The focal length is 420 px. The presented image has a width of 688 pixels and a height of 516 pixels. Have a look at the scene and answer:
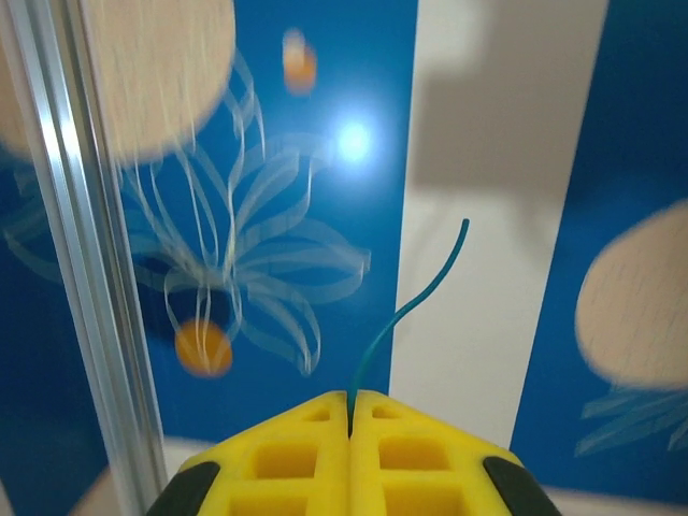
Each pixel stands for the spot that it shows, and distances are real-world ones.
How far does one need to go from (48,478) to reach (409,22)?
476mm

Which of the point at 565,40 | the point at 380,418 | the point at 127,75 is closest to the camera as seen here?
the point at 380,418

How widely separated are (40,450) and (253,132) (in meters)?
0.323

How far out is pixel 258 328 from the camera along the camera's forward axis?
1.335 feet

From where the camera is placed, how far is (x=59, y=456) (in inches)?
14.85

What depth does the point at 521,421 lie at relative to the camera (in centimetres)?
40.4

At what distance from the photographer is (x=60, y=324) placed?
366mm

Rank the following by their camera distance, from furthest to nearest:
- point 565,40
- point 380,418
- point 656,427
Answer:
point 656,427, point 565,40, point 380,418

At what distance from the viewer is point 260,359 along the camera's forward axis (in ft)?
1.380

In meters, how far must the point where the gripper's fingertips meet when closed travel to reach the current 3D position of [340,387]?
0.339

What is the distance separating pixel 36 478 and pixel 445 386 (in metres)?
0.365

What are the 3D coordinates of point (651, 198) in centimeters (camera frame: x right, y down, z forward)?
(23.0, -4.4, 31.3)

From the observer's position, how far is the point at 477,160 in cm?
32.1

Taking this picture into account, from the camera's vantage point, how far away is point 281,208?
1.174 ft

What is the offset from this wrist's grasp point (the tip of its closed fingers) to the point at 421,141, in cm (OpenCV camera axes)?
(5.7, -12.3, 22.8)

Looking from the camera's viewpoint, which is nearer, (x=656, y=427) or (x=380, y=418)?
(x=380, y=418)

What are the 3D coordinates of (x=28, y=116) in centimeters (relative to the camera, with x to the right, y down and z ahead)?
(-23.8, -10.6, 31.5)

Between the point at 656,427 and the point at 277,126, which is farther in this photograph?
the point at 656,427

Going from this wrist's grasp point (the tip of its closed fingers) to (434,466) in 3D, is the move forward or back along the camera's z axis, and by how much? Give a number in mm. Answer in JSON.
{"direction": "back", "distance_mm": 21}

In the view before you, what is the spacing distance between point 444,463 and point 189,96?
340 mm

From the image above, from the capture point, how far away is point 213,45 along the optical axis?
0.317 meters

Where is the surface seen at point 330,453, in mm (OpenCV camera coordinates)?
(-2, 31, 67)

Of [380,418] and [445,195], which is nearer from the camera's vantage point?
[380,418]

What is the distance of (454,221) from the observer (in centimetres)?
34.1

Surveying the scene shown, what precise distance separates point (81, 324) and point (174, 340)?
8.4 cm

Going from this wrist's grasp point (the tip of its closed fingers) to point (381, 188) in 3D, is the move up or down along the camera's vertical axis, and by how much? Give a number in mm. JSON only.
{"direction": "up", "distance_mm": 90}

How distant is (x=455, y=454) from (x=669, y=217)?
1.130 feet
